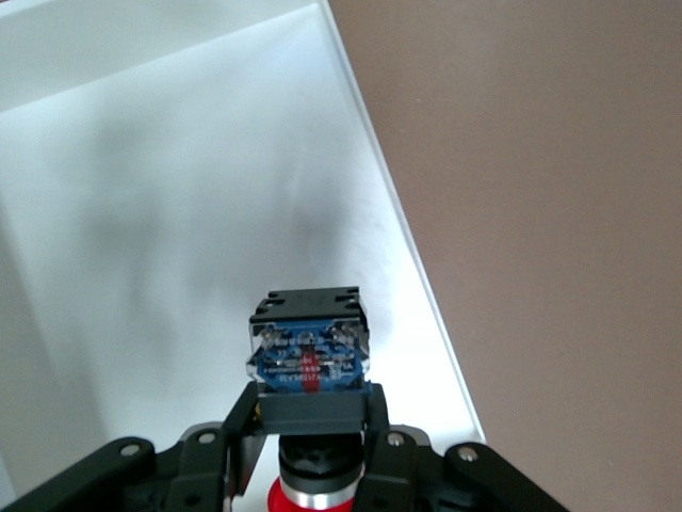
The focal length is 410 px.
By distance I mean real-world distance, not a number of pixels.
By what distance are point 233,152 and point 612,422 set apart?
0.390 meters

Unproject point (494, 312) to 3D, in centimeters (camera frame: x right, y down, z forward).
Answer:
(13.4, 4.8, 36.5)

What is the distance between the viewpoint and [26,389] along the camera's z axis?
23.1cm

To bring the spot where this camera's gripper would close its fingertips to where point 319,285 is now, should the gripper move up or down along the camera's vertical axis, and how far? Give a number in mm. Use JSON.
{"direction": "up", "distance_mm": 44}

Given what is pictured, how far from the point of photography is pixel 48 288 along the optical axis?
230mm

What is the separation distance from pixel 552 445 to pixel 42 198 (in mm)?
430

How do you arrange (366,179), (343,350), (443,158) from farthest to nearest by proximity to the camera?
(443,158), (366,179), (343,350)

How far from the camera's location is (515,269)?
1.195 feet

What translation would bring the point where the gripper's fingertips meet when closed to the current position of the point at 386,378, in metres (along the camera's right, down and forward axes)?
(0.034, 0.007, 0.064)

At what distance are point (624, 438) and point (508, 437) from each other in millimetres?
105

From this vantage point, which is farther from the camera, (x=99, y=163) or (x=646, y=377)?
(x=646, y=377)

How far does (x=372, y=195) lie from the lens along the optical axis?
22.3cm

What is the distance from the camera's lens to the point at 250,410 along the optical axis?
136mm

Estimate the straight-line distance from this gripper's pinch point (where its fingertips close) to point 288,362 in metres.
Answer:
0.046

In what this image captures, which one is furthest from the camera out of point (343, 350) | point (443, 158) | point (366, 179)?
point (443, 158)

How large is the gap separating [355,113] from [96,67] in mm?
143

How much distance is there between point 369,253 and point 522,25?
0.943ft

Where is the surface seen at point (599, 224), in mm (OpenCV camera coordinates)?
(228, -30, 365)

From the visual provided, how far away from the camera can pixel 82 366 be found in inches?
9.11

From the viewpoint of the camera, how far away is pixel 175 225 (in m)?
0.229

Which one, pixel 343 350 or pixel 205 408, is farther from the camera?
pixel 205 408

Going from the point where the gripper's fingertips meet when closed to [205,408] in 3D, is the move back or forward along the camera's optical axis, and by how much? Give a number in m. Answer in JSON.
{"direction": "forward", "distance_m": 0.067}

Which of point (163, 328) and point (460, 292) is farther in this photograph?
point (460, 292)

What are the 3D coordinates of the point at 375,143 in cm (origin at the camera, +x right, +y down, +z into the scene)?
(2.8, -10.1, 36.4)

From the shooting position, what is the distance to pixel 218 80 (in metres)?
0.226

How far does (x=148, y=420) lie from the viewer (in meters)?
0.231
